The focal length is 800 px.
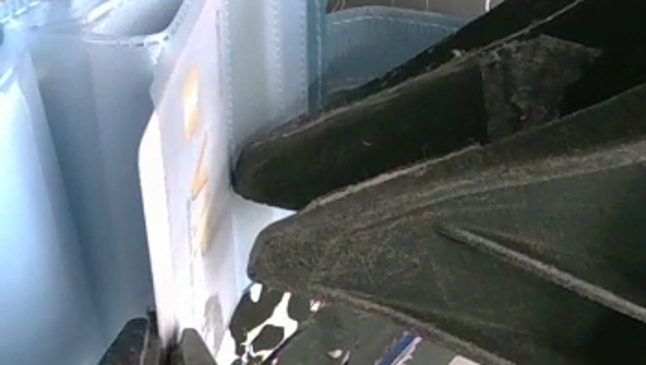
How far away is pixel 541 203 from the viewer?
0.151 metres

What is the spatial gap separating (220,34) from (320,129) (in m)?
0.032

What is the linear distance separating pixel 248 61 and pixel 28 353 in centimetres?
7.7

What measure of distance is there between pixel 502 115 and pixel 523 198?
0.112ft

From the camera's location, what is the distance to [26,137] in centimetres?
11.7

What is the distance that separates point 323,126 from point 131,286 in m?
0.056

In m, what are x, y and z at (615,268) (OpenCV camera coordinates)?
(0.053, 0.016, 0.158)

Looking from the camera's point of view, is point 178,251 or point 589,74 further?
point 589,74

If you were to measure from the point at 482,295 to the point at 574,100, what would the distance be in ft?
0.159

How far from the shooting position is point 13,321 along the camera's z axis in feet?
0.388

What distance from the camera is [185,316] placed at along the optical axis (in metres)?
0.143

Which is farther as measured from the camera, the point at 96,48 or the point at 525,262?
the point at 525,262

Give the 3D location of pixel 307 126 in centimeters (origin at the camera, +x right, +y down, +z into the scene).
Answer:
(-0.4, -1.2, 17.4)

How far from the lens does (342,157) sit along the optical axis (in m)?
0.178

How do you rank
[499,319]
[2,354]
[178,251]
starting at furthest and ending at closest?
[499,319]
[178,251]
[2,354]

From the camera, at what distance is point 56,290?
0.426 ft

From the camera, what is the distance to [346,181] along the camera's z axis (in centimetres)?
18.1

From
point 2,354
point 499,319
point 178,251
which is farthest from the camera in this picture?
point 499,319

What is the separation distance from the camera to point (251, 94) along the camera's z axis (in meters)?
0.173

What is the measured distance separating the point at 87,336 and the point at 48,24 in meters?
0.058

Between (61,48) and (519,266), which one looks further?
(519,266)

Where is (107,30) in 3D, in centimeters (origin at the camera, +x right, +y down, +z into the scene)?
(-3.4, -2.4, 12.6)

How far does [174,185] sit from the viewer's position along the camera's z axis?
0.443 ft
